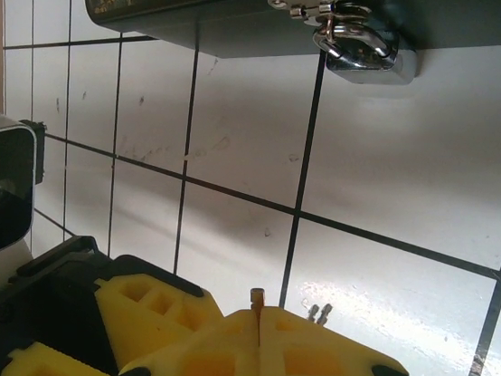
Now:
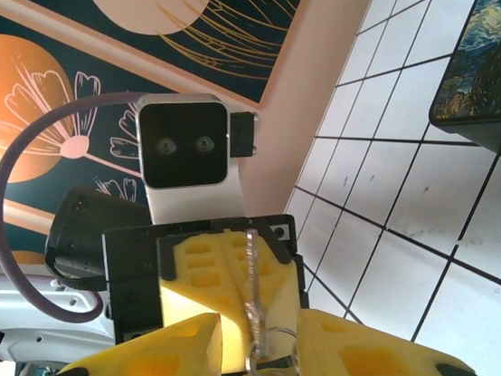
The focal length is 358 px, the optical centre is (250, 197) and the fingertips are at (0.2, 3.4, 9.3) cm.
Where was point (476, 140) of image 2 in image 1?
[162, 37]
